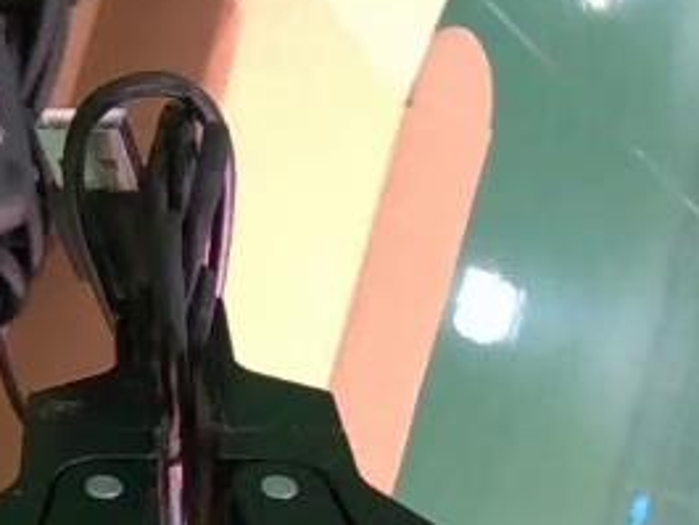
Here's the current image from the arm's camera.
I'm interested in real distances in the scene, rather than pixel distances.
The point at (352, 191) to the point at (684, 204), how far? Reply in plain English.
Approximately 34.9 centimeters.
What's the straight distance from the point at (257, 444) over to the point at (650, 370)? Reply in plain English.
Roughly 65.0 centimeters in a straight line.
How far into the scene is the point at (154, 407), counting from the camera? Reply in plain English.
Approximately 13.3 centimeters.
